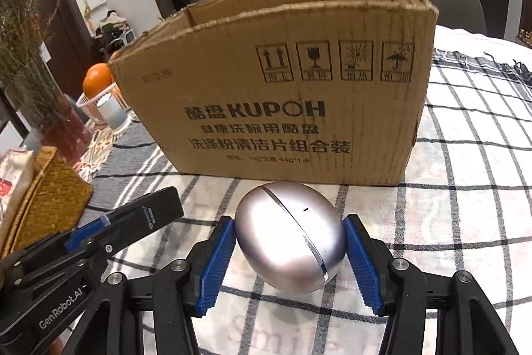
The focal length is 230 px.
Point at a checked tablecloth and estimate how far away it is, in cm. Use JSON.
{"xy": [472, 202], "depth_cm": 15.6}
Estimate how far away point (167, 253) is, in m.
0.182
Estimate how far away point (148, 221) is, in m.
0.143
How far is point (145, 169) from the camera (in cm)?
26.5
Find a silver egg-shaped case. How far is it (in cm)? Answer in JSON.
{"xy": [290, 236], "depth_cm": 9.5}
